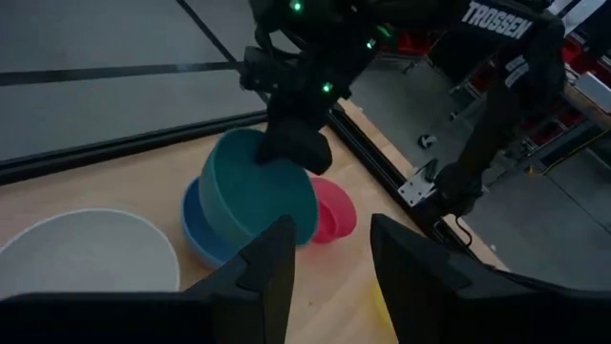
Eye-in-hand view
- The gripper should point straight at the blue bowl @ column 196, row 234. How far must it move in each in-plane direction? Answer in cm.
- 14.0 centimeters to the left and 13.1 centimeters down to line up with the blue bowl @ column 196, row 234.
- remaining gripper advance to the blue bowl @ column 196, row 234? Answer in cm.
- Approx. 21.5 centimeters.
